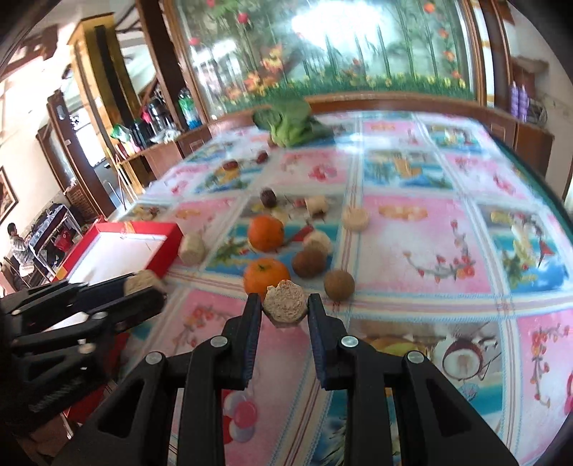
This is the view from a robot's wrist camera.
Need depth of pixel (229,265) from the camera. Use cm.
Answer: 21.2
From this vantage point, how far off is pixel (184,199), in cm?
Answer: 36.0
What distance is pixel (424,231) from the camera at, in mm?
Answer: 180
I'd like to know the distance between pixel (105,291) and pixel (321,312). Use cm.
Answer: 14.1
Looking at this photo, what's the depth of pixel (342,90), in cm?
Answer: 100.9
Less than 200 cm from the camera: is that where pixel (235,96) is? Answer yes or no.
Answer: yes
